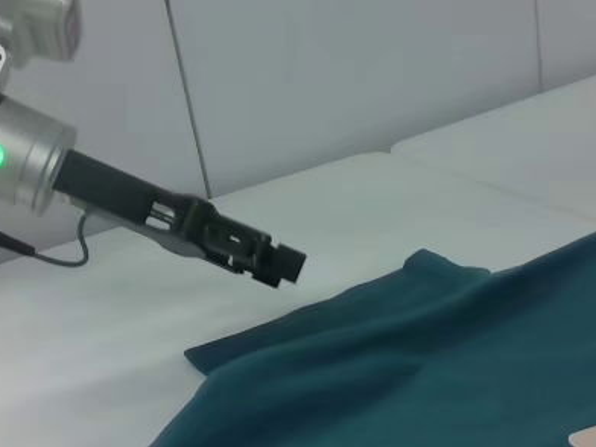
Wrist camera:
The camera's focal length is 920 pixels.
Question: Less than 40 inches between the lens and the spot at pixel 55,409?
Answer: yes

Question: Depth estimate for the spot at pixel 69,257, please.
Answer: 31.2 inches

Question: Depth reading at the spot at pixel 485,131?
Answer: 35.9 inches

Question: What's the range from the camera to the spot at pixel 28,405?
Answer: 21.8 inches

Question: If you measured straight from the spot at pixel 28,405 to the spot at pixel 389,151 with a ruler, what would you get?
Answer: 20.5 inches

